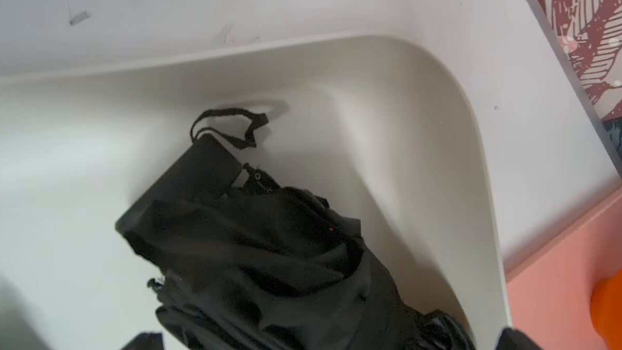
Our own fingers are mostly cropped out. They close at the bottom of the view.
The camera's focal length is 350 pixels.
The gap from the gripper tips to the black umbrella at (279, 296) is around 4cm.
